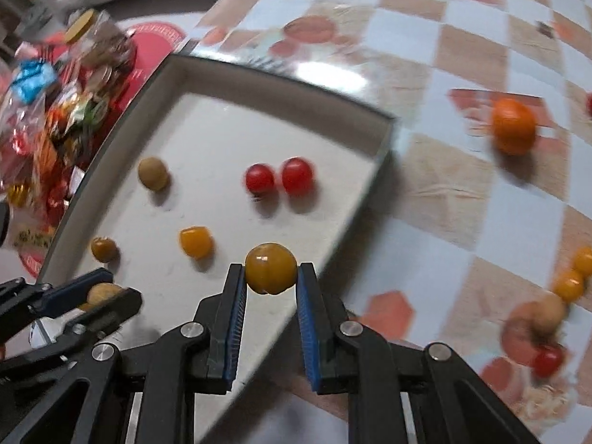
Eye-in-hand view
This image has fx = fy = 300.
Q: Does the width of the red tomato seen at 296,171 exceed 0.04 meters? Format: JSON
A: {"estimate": false}
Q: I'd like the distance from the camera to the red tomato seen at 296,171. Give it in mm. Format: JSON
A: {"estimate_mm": 176}
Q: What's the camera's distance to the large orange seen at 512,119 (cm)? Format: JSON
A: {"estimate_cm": 13.0}
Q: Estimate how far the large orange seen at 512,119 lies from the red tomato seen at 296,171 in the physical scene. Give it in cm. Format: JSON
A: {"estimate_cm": 14.4}
